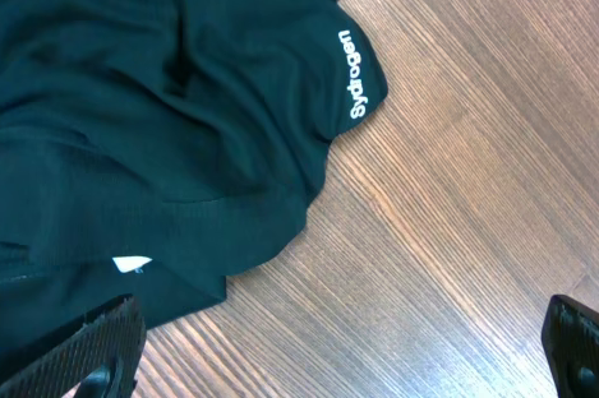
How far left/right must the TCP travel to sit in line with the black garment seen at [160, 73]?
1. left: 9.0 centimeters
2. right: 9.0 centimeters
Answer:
1.
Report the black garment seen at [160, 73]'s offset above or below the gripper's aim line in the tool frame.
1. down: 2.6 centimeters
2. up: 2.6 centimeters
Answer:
2.
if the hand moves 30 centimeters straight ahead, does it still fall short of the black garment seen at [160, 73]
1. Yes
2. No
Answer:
2.
